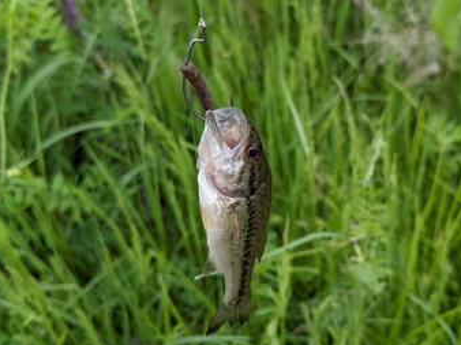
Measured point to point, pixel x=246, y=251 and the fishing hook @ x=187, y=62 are 15.6 centimeters apart.
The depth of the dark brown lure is 39.3 centimeters.
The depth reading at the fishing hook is 38.5 centimeters.
